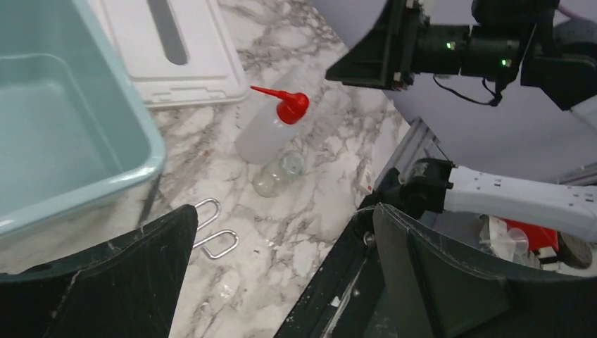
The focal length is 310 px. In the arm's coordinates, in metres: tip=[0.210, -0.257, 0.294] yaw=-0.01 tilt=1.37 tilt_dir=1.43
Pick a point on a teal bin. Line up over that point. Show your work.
Teal bin: at (82, 142)
Where the gripper would land: (170, 278)
Error right in the picture ≈ -0.126 m
Error up in the picture ≈ 0.144 m
Picture right, in the arm's axes = (cos(yaw), sin(yaw)) = (cos(-0.01), sin(-0.01)) = (1.000, -0.010)
Picture up, in the arm's axes = (-sin(yaw), cos(yaw)) = (0.010, 1.000)
Move = error right · picture right + error up · picture up = -0.126 · (1.000, -0.010) + 0.144 · (0.010, 1.000) = (-0.125, 0.145) m
Target = tip + move = (0.210, -0.257) + (-0.125, 0.145) = (0.085, -0.112) m
Length of the move = √((-0.125)² + 0.145²) = 0.191 m
Already lined up (within 0.02 m)? 0.191 ≥ 0.02, so no
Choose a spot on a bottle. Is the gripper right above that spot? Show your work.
Bottle: at (272, 128)
Where the gripper would land: (170, 278)
Error right in the picture ≈ 0.075 m
Error up in the picture ≈ 0.178 m
Picture right, in the arm's axes = (cos(yaw), sin(yaw)) = (cos(-0.01), sin(-0.01)) = (1.000, -0.010)
Picture up, in the arm's axes = (-sin(yaw), cos(yaw)) = (0.010, 1.000)
Move = error right · picture right + error up · picture up = 0.075 · (1.000, -0.010) + 0.178 · (0.010, 1.000) = (0.077, 0.177) m
Target = tip + move = (0.210, -0.257) + (0.077, 0.177) = (0.287, -0.080) m
Length of the move = √(0.077² + 0.177²) = 0.193 m
Lined up (within 0.02 m)? 0.193 ≥ 0.02, so no
